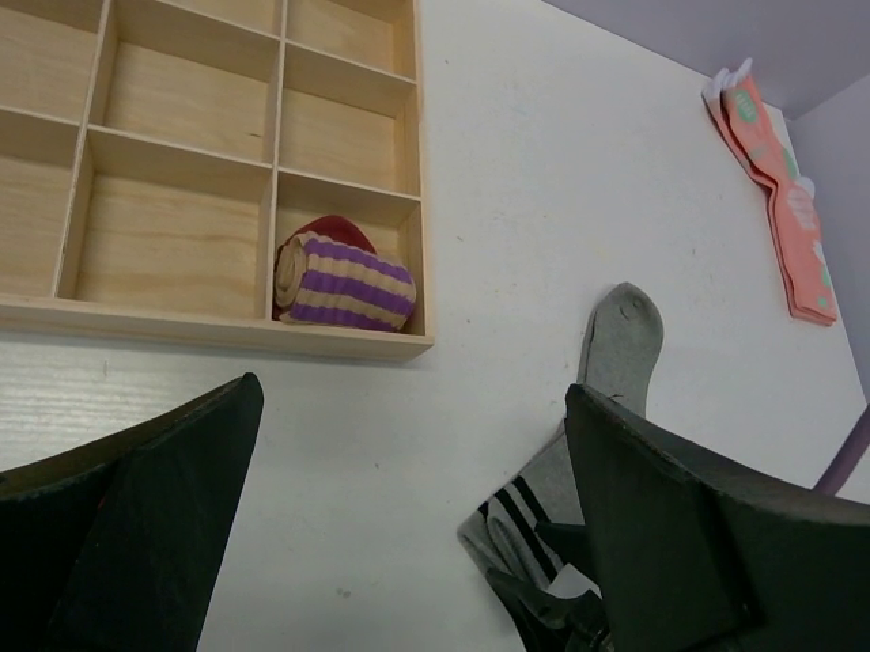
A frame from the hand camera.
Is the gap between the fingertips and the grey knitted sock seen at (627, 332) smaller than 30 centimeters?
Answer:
Nope.
